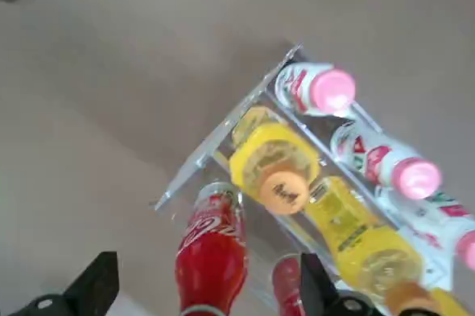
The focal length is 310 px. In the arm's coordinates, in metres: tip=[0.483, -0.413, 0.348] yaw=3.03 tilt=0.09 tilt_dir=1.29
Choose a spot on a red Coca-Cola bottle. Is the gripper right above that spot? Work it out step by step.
Red Coca-Cola bottle: pixel (211, 258)
Where the gripper would land: (214, 235)
Offset right in the image: about 0.000 m
Offset up in the image: about -0.006 m
Image right, in the arm's axes = (cos(yaw), sin(yaw)) = (cos(3.03), sin(3.03)) = (-0.994, 0.111)
Image up, in the arm's axes = (-sin(yaw), cos(yaw)) = (-0.111, -0.994)
Move = offset right * image right + offset up * image up = 0.000 * (-0.994, 0.111) + (-0.006) * (-0.111, -0.994) = (0.001, 0.006) m
Target = tip + move = (0.483, -0.413) + (0.001, 0.006) = (0.484, -0.407) m
Distance to move = sqrt(0.001^2 + 0.006^2) = 0.006 m
Lined up (within 0.02 m)? 0.006 < 0.02, so yes
